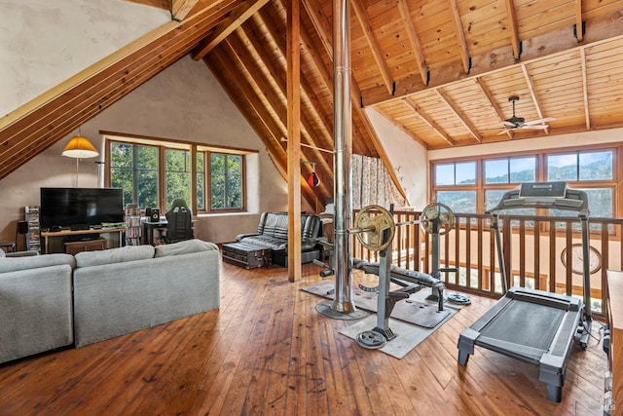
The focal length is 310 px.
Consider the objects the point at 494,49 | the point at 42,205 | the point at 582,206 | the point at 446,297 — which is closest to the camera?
the point at 582,206

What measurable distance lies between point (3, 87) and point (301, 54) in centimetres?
432

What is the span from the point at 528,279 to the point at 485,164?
2.90 metres

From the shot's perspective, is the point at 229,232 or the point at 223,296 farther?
the point at 229,232

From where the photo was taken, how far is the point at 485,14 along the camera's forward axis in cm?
396

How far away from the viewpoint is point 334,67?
3361 mm

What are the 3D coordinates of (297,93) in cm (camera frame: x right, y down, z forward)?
(-20, -160, 432)

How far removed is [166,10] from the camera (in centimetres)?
279

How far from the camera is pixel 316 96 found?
20.1 feet

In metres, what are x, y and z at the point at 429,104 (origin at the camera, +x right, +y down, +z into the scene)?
(2.33, -2.03, 6.10)

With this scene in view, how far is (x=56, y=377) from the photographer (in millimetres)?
2059

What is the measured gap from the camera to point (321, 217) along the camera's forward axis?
19.8 ft

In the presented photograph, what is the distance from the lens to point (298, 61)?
434 centimetres

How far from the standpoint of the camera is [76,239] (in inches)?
214

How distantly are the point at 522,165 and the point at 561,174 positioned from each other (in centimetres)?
75

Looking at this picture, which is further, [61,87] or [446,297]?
[446,297]

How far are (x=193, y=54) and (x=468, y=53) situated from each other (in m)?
5.65

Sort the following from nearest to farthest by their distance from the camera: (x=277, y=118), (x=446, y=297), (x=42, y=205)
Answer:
1. (x=446, y=297)
2. (x=42, y=205)
3. (x=277, y=118)

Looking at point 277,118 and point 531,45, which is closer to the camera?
point 531,45

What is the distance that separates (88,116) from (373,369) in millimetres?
5854

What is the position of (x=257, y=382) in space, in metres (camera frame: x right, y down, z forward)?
(-0.35, 1.13, 2.01)

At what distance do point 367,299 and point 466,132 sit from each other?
5.53 meters

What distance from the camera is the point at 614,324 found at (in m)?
1.19
